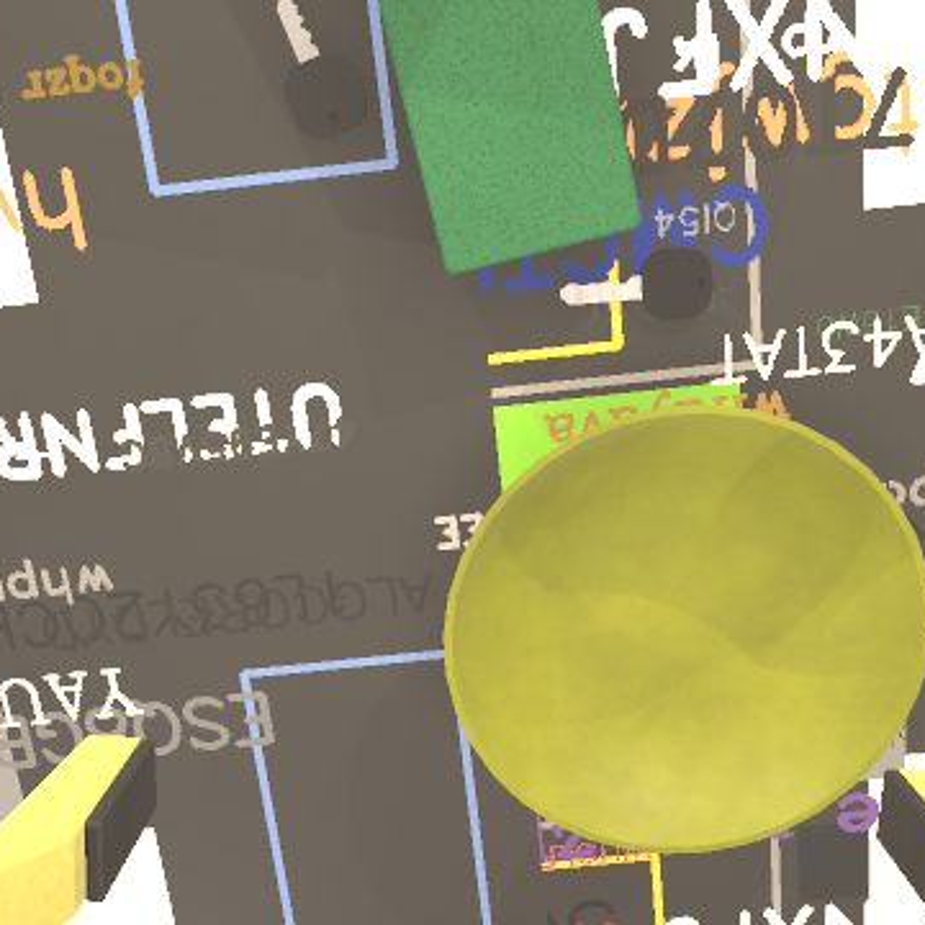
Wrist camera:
Is the key located at (656, 286) still farther away than 0.1 m along the line the tool tip is pointing?
yes
Work out how far the gripper fingertips are from the sponge located at (512, 124). Use m. Tell me briefly.
About 0.258 m from the sponge located at (512, 124).
what's the in-plane offset to the key located at (656, 286) from the tool tip's line
Use m. Answer in a sentence.
You'd go 0.063 m to the right and 0.059 m up.
